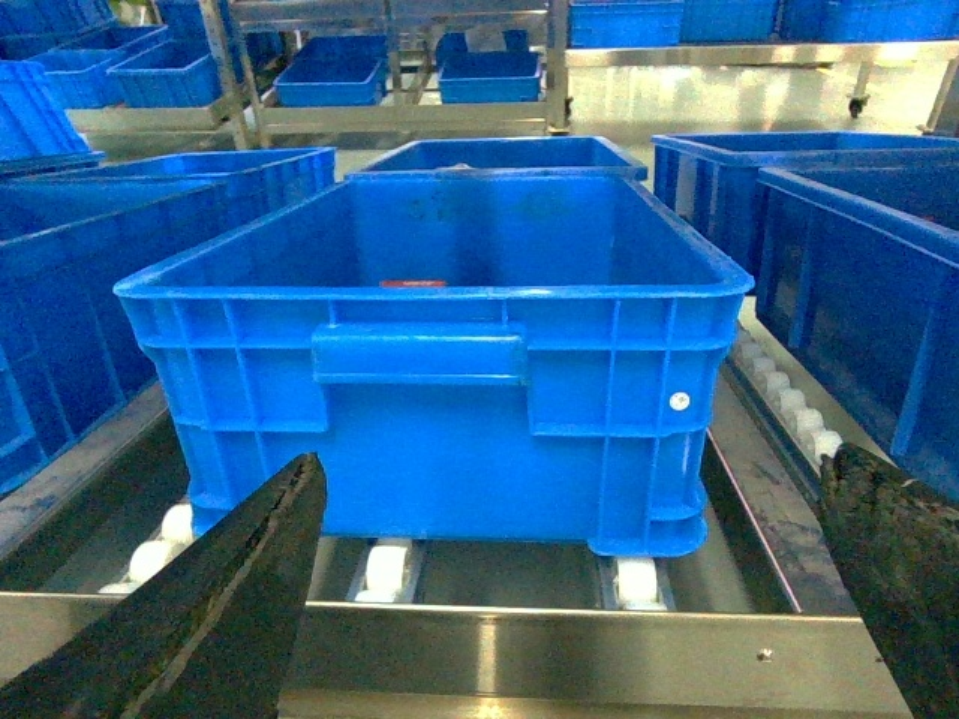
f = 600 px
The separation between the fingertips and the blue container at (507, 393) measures 8 inches.
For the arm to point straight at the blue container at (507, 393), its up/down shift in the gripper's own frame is 4 inches down.
